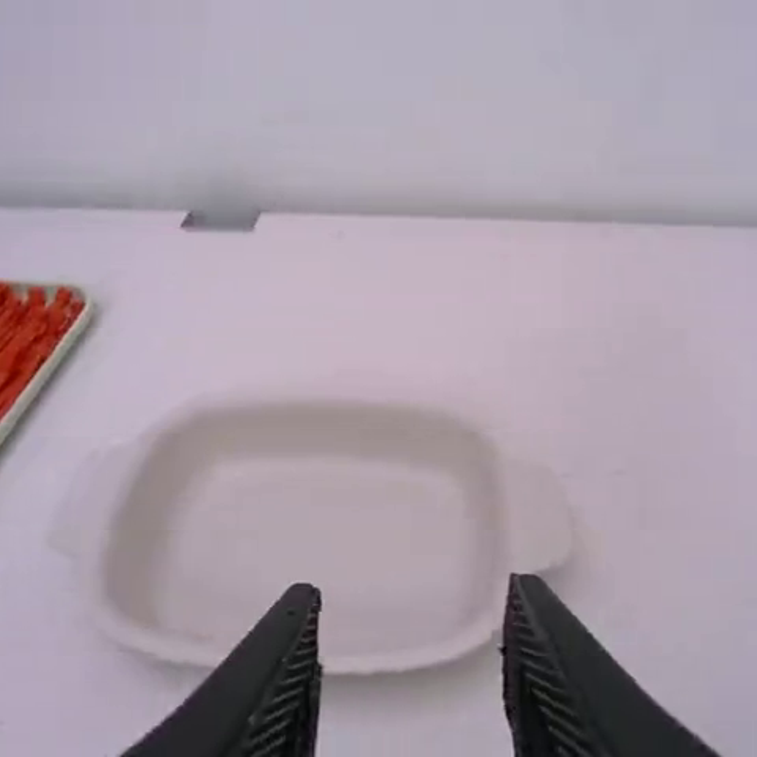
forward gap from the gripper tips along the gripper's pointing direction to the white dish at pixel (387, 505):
19.9 centimeters.
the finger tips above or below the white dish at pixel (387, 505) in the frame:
Below.
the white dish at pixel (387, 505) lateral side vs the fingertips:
Left.
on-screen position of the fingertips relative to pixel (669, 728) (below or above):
Above.
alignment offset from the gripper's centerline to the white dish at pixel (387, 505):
1.5 centimeters left / 12.8 centimeters down.
